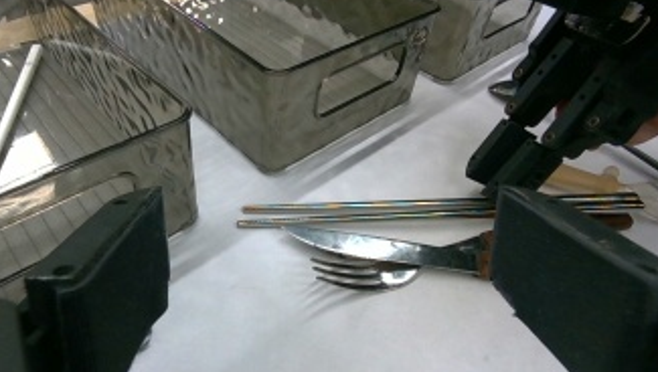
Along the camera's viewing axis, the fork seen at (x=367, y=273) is 23.4 centimeters out.
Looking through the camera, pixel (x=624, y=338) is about 6.9 centimeters away.
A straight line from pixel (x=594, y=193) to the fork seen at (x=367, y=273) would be 16.5 centimeters long.
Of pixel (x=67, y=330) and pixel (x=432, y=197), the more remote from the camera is pixel (x=432, y=197).
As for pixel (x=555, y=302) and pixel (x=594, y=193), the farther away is pixel (x=594, y=193).
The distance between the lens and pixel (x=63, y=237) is 22.4 centimeters.
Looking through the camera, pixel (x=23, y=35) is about 34.4 centimeters away.
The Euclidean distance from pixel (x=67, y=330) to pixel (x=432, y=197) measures 24.7 centimeters.
